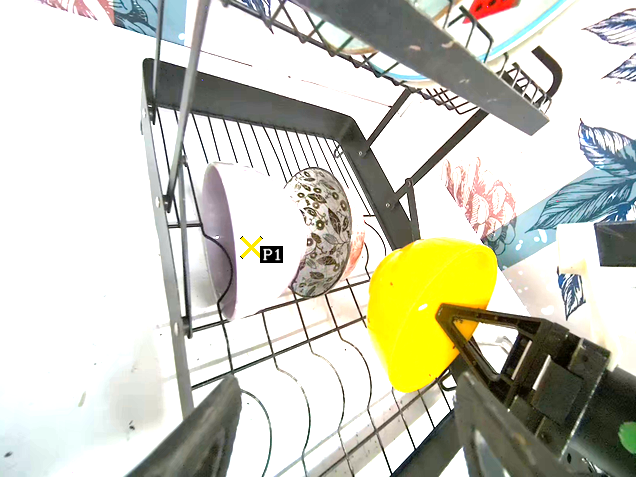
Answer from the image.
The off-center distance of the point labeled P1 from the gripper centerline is 6 cm to the left.
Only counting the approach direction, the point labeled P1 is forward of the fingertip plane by 9 cm.
